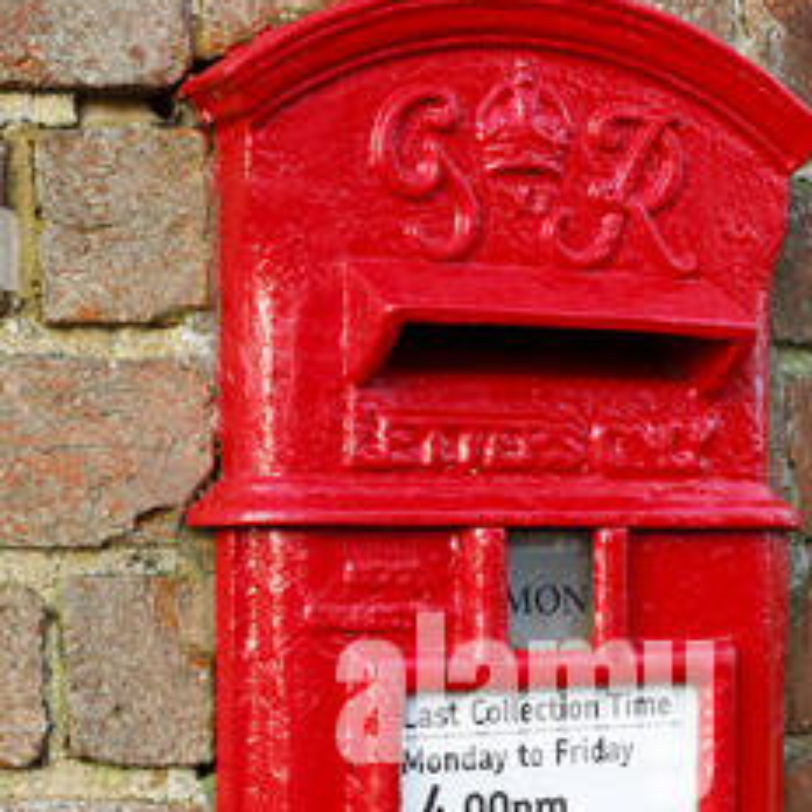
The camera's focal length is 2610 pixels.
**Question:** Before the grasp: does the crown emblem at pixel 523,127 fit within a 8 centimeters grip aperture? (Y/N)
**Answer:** Y

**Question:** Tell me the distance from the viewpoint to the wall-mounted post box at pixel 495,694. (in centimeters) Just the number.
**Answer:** 90.5

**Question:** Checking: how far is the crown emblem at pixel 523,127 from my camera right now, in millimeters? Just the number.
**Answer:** 895

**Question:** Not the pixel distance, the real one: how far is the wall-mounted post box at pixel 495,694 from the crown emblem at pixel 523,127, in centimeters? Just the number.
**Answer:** 19.5

